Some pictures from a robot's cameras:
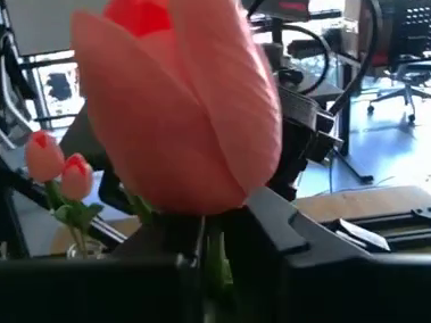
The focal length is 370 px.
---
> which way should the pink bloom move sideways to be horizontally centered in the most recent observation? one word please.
Right
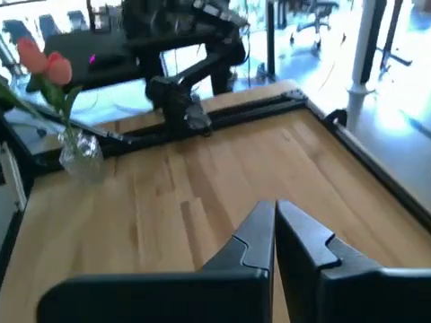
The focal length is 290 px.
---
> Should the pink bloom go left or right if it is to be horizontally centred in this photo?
Right
